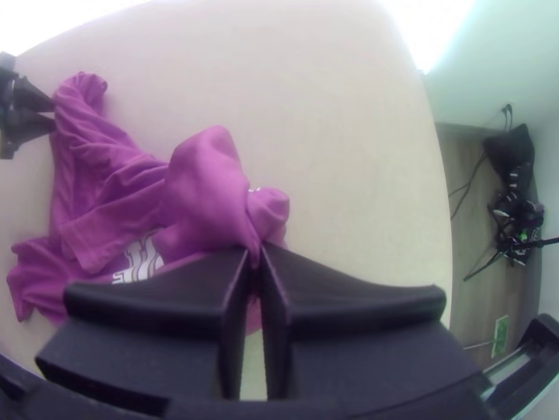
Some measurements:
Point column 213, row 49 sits 31.3 cm from the camera.
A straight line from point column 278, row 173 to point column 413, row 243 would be 16.7 cm long.
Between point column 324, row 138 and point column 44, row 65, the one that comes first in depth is point column 324, row 138.
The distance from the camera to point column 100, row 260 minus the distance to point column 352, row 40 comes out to -7.7 cm.
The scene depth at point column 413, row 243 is 26.4 cm.
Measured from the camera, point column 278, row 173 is 28.0 cm away.
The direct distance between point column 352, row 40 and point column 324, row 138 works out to 16.5 cm.
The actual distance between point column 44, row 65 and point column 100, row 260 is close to 48.0 cm.
